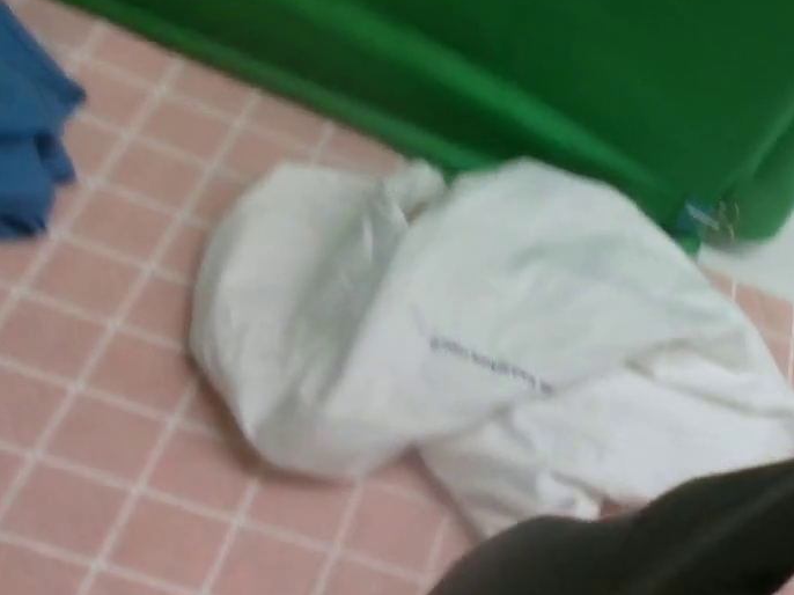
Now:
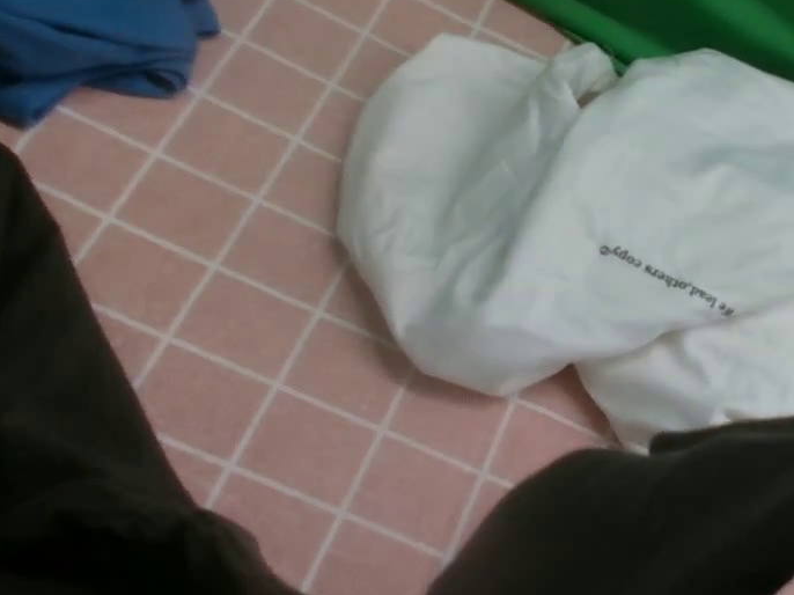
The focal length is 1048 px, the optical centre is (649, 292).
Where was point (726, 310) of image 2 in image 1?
[545, 387]
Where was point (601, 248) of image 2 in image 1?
[431, 342]
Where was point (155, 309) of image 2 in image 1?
[22, 431]
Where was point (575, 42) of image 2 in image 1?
[408, 157]
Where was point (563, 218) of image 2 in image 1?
[394, 318]
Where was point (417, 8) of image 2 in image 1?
[259, 141]
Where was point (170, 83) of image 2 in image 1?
[30, 227]
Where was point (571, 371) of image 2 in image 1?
[413, 451]
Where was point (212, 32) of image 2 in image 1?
[68, 179]
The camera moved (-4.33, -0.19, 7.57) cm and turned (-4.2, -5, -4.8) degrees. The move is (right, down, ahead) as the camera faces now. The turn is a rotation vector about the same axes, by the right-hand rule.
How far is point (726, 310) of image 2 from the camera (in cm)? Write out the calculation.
Same point in image 1: (545, 387)
Lens distortion: small
Without the rotation = (545, 387) rotated by (4.2, 5, 4.8) degrees = (633, 305)
Parallax in x = 633 - 726 = -93 px
Pixels from centre = 633 - 649 = -16 px
Depth = (focal length * move right - pixels from centre * move ahead) / parallax = (1048 * (-4.33) - (-16) * 7.57) / (-93) = (-4537.84 - (-121.12)) / (-93) = -4416.72 / (-93) = 47.5 cm
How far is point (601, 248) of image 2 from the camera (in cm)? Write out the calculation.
Same point in image 1: (431, 342)
Lens distortion: small
Without the rotation = (431, 342) rotated by (4.2, 5, 4.8) degrees = (525, 251)
Parallax in x = 525 - 601 = -76 px
Pixels from centre = 525 - 649 = -124 px
Depth = (focal length * move right - pixels from centre * move ahead) / parallax = (1048 * (-4.33) - (-124) * 7.57) / (-76) = (-4537.84 - (-938.68)) / (-76) = -3599.16 / (-76) = 47.4 cm
